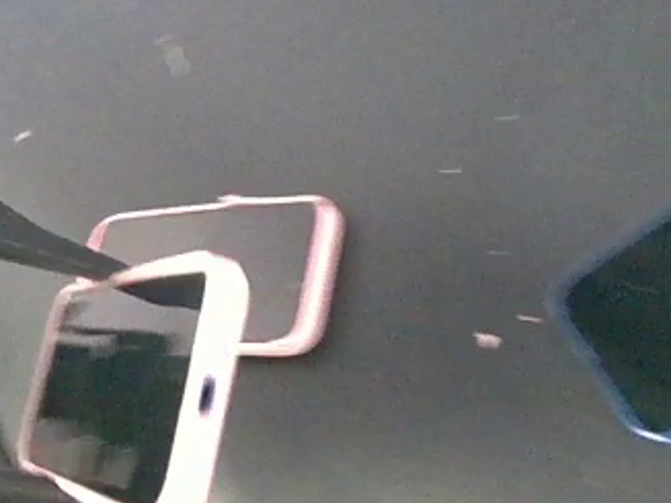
The surface at column 23, row 483 sits 25.8 cm from the camera.
The picture puts the surface at column 454, row 251 at a depth of 34.0 cm.
Looking at the surface at column 610, row 460 and the surface at column 483, row 257, the camera sits closer to the surface at column 610, row 460.
The actual distance between the surface at column 156, row 343 and the surface at column 497, row 393 is close to 13.8 cm.
The depth of the surface at column 413, row 175 is 36.5 cm.
Of the surface at column 497, row 393 and the surface at column 156, row 343, the camera is farther from the surface at column 497, row 393.
The surface at column 413, row 175 lies at a distance from the surface at column 483, row 257 of about 5.5 cm.
